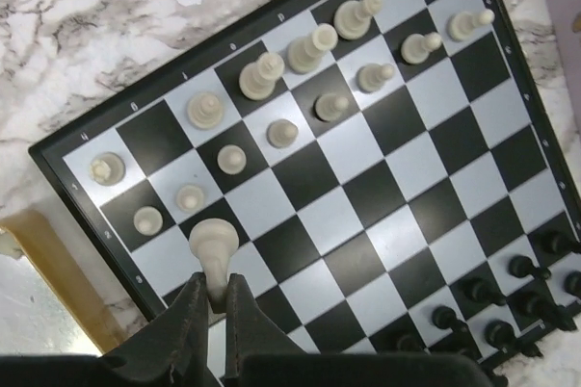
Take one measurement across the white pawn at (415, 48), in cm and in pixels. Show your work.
Real size ≈ 2.2 cm
Edges: (404, 59), (434, 32)
Apparent size = √((434 - 404)² + (59 - 32)²) = 40 px
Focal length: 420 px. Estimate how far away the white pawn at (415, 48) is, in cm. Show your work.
Depth = focal length × real size / apparent size = 420 × 2.2 / 40 = 23.1 cm
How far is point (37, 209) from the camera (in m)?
0.25
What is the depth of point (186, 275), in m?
0.25
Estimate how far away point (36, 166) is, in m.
0.24
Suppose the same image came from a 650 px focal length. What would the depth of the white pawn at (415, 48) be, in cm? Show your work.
Depth = focal length × real size / apparent size = 650 × 2.2 / 40 = 35.8 cm
